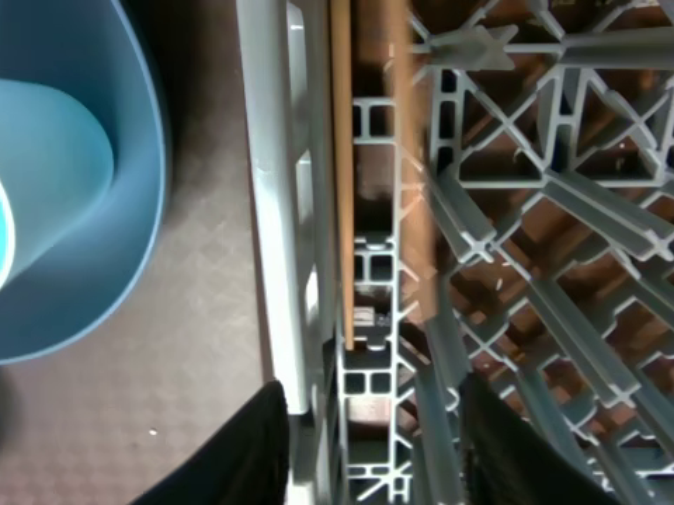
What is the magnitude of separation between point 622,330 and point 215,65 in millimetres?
240

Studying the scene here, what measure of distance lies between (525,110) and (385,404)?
6.72 inches

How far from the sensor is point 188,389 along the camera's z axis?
0.871 feet

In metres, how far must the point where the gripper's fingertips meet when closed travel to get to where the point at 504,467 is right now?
0.038

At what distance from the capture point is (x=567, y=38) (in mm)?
173

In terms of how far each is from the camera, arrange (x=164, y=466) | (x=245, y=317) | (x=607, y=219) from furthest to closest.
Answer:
(x=164, y=466) > (x=245, y=317) > (x=607, y=219)

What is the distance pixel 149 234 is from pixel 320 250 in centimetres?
6.7

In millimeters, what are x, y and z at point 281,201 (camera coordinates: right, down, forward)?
(-14, -13, 118)

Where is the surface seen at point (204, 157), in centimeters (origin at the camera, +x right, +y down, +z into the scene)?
(-6.1, -4.4, 21.4)

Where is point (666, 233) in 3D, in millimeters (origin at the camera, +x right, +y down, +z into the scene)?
(92, -5, 122)

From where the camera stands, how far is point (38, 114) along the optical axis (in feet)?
0.535

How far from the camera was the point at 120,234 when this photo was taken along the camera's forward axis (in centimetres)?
21.3

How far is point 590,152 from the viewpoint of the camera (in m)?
0.186

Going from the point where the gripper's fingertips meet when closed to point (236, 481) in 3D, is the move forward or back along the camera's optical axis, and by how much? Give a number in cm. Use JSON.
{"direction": "back", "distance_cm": 2.9}

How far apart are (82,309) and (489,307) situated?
19.0 centimetres

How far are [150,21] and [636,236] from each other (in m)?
0.200

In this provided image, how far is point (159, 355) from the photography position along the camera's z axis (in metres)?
0.257

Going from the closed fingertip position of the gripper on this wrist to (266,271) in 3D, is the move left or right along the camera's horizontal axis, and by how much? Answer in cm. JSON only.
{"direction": "left", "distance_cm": 2.5}

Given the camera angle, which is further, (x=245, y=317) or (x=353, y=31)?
(x=245, y=317)

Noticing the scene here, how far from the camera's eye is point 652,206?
0.205 metres

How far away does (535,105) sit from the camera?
7.35 inches

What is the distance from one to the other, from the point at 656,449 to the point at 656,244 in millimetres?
206

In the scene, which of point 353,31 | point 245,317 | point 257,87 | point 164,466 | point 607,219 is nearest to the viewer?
point 257,87

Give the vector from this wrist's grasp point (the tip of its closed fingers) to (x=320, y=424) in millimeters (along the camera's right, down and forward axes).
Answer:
(-11, 31, 78)

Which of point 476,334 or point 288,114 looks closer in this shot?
point 288,114

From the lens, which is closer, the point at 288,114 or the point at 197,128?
the point at 288,114

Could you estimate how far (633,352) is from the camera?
231mm
